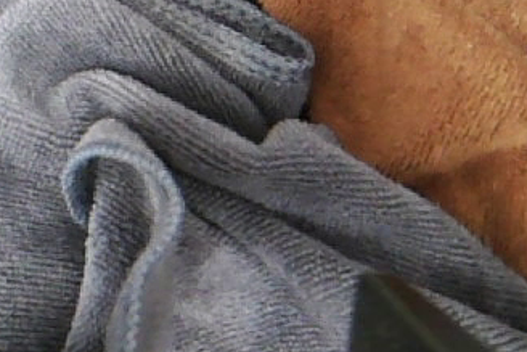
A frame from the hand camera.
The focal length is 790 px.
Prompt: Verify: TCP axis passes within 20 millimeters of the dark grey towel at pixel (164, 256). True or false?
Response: true

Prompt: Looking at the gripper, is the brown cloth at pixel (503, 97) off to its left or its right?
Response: I'd say right.

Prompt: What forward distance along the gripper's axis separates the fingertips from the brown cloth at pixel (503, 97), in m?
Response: That'd be 0.044 meters.

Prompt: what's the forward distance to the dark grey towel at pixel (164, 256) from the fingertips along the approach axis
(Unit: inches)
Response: Estimated 0.3 inches.

